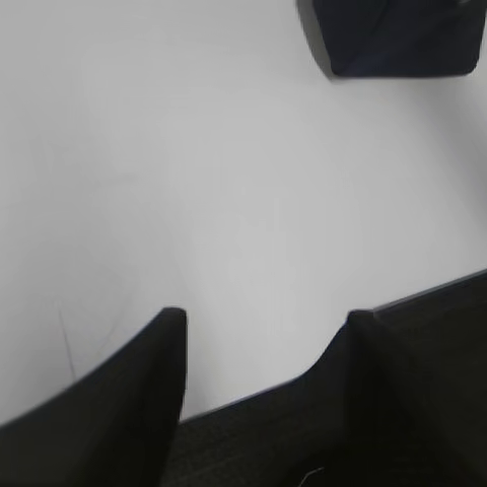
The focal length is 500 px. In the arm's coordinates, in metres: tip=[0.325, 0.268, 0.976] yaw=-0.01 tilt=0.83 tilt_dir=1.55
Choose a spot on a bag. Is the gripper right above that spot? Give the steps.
Bag: at (373, 38)
Where the gripper would land: (256, 464)
Offset right in the image ≈ 0.093 m
Offset up in the image ≈ 0.307 m
Image right, in the arm's axes = (cos(yaw), sin(yaw)) = (cos(-0.01), sin(-0.01)) = (1.000, -0.010)
Image up, in the arm's axes = (-sin(yaw), cos(yaw)) = (0.010, 1.000)
Move = offset right · image right + offset up · image up = 0.093 · (1.000, -0.010) + 0.307 · (0.010, 1.000) = (0.096, 0.306) m
Target = tip + move = (0.325, 0.268) + (0.096, 0.306) = (0.421, 0.574) m
Distance to move = √(0.096² + 0.306²) = 0.321 m
Lined up (within 0.02 m)? 0.321 ≥ 0.02, so no
